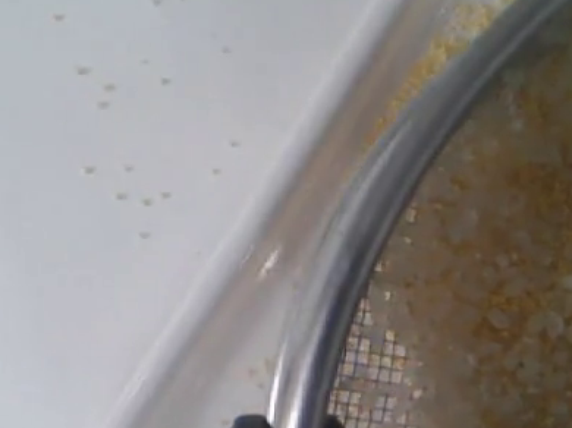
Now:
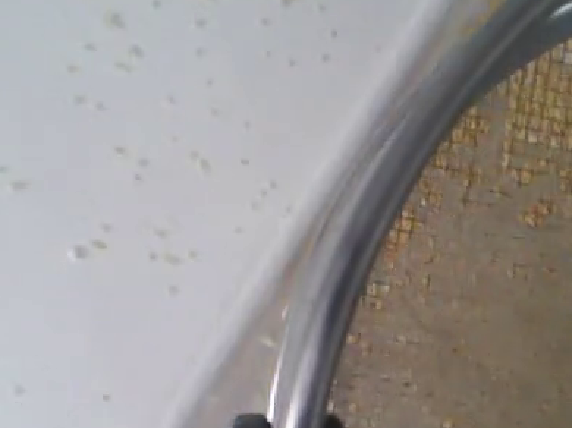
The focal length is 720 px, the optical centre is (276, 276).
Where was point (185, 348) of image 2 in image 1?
[158, 305]
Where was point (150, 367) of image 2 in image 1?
[119, 324]
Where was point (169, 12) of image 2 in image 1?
out of view
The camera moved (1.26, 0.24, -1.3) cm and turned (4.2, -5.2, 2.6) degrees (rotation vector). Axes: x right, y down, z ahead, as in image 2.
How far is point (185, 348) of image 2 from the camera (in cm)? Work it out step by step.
Match in image 1: (158, 305)
Lens distortion: small
Corrected for the turn = (158, 305) rotated by (-4.2, 5.2, -2.6) degrees = (226, 361)
Parallax in x = 226 − 185 = 41 px
Pixels from centre = 226 − 276 = -50 px
Depth = (focal length × move right − pixels from centre × move ahead) ÷ parallax = (720 × 1.26 − (-50) × (-1.3)) ÷ 41 = (907.2 − 65) ÷ 41 = 842.2 ÷ 41 = 20.5 cm
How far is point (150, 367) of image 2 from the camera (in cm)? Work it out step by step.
Match in image 1: (119, 324)
Lens distortion: small
Corrected for the turn = (119, 324) rotated by (-4.2, 5.2, -2.6) degrees = (189, 382)
Parallax in x = 189 − 150 = 39 px
Pixels from centre = 189 − 276 = -87 px
Depth = (focal length × move right − pixels from centre × move ahead) ÷ parallax = (720 × 1.26 − (-87) × (-1.3)) ÷ 39 = (907.2 − 113.1) ÷ 39 = 794.1 ÷ 39 = 20.4 cm
